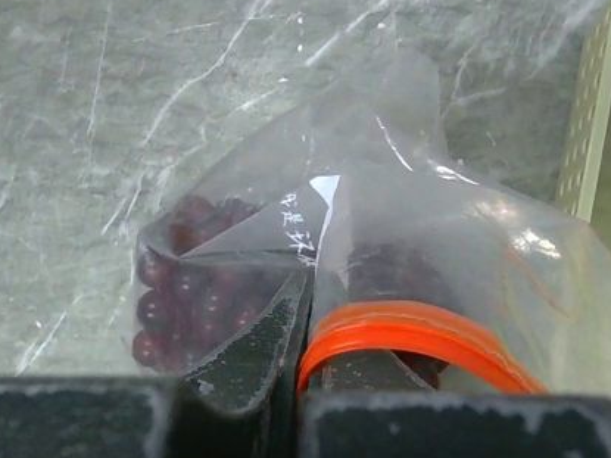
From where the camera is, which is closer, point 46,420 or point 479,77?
point 46,420

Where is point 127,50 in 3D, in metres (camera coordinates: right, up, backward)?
(-0.103, 0.104, -0.338)

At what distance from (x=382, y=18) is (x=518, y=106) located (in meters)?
0.090

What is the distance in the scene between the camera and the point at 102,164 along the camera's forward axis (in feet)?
1.104

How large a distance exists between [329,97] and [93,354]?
19.3 centimetres

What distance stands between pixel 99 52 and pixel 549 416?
35.4 centimetres

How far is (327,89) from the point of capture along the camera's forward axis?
0.317 m

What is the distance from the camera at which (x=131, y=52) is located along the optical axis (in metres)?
0.338

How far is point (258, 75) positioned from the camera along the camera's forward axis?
0.325m

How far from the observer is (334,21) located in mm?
319

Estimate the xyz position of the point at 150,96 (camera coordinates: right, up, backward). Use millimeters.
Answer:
(-88, 76, -334)

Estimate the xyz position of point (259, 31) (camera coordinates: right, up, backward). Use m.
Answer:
(-0.026, 0.112, -0.326)

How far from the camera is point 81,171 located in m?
0.338

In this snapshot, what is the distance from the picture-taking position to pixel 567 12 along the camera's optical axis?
29.9cm

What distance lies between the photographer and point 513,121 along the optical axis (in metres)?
0.300

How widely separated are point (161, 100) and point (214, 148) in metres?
0.042

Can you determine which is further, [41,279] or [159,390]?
[41,279]

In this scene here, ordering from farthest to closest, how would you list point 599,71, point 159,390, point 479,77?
1. point 479,77
2. point 599,71
3. point 159,390

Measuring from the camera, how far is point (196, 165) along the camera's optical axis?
32.6 cm

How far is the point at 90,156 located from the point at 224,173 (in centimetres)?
8.5

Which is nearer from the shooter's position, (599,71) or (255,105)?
(599,71)

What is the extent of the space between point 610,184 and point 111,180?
0.273 meters

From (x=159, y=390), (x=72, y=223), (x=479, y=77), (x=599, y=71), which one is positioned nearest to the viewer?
(x=159, y=390)
